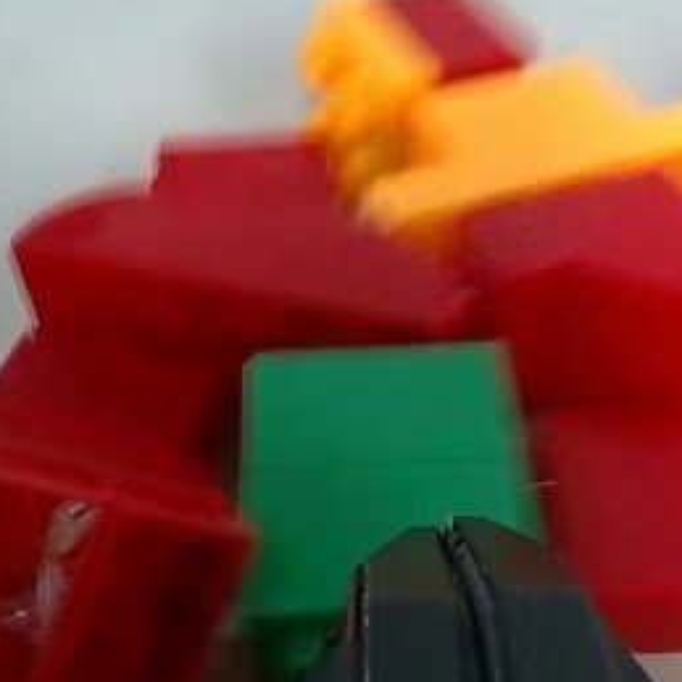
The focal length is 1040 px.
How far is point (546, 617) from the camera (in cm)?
7.1
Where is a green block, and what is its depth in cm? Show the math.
Pixel: (367, 441)
Edges: (243, 496), (529, 481)
Apparent size = sqrt((529 - 243)^2 + (496 - 481)^2) = 286 px
Actual size ≈ 3.1 cm
Distance = focal length * actual size / apparent size = 1040 * 3.1 / 286 = 11.3 cm
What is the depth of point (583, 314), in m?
0.133
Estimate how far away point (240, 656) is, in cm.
11.7
